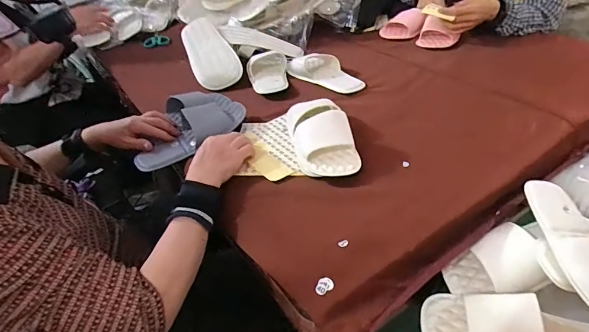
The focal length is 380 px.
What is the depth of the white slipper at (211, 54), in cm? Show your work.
Edge pixels: (193, 20), (227, 87)
True size parallel to the image plane ≈ 18.6 cm
Apparent size = √((227 - 193)² + (87 - 20)²) = 75 px
Depth = focal length · true size / apparent size = 380 · 18.6 / 75 = 94.2 cm
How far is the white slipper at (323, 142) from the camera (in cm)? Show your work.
Edge pixels: (312, 100), (335, 177)
True size parallel to the image plane ≈ 14.4 cm
Apparent size = √((335 - 312)² + (177 - 100)²) = 80 px
Depth = focal length · true size / apparent size = 380 · 14.4 / 80 = 68.4 cm
